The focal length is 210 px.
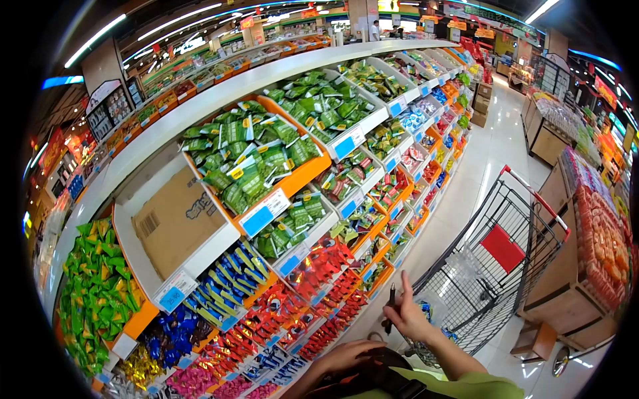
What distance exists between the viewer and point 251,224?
0.312 meters

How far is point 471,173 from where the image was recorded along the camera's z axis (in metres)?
1.969

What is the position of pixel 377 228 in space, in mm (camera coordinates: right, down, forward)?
(158, 109, 744)

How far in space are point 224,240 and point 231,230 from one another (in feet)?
0.069

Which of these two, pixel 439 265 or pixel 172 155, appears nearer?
pixel 172 155

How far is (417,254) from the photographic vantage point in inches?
62.28

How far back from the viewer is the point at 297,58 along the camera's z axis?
1.637ft

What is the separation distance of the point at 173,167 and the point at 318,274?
492 mm

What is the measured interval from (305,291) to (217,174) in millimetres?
432

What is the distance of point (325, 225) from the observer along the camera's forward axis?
0.516 meters

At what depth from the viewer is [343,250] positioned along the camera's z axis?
2.063ft

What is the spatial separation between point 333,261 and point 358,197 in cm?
21.5

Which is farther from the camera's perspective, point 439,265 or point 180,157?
point 439,265

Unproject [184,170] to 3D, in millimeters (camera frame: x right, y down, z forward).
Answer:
(-342, -65, 368)

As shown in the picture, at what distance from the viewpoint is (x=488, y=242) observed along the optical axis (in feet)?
2.824

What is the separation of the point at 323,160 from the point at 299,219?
0.568ft

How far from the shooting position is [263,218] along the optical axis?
32.4cm

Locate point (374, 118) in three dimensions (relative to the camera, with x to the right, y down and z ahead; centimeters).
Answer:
(9.2, -18.8, 44.7)

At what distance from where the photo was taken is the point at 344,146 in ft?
1.325

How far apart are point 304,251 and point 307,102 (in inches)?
13.52
